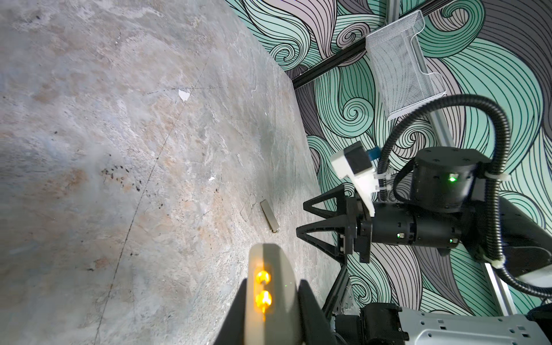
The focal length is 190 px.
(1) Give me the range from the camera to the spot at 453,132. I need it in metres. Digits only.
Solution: 0.607
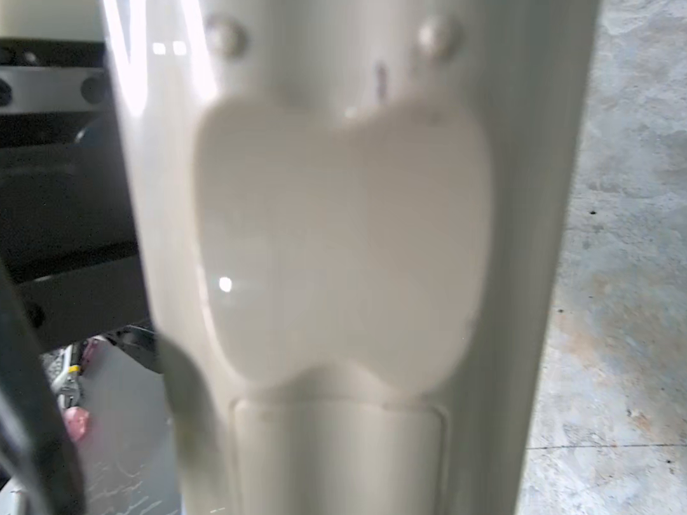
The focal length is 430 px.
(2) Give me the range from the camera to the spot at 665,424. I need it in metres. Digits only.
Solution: 0.211
